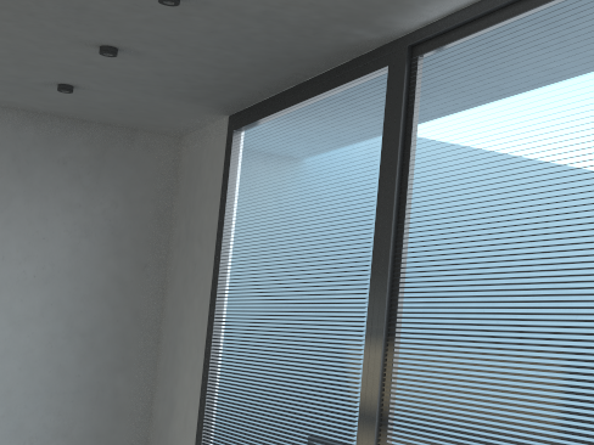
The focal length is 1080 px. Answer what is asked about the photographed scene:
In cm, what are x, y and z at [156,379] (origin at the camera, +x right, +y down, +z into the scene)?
(-85, 96, 667)

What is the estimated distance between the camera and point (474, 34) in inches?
149

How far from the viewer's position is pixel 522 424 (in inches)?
125

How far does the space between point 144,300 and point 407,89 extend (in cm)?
306

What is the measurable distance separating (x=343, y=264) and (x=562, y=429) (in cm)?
161

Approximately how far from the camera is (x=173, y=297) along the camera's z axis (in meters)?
6.57

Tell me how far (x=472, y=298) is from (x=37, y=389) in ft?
11.9

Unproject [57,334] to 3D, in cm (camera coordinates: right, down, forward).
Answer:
(-141, 67, 651)

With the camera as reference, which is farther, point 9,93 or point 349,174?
point 9,93

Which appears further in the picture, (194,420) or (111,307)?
(111,307)

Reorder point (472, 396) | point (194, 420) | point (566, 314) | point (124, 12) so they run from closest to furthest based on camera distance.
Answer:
point (566, 314) → point (472, 396) → point (124, 12) → point (194, 420)

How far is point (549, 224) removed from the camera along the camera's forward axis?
10.6ft

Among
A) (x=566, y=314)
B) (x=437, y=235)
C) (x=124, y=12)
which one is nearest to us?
(x=566, y=314)

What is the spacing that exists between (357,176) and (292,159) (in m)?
0.73

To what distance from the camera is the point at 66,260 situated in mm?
6558

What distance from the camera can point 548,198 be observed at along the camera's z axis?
128 inches

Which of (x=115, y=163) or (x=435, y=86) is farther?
(x=115, y=163)

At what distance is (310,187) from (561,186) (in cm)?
186

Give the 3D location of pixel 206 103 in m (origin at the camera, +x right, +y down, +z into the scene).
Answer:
(-0.48, -0.63, 5.82)

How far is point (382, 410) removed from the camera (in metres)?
4.03

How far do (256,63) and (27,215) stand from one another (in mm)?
2230

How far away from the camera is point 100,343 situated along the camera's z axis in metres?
6.60

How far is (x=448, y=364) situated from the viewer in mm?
3649
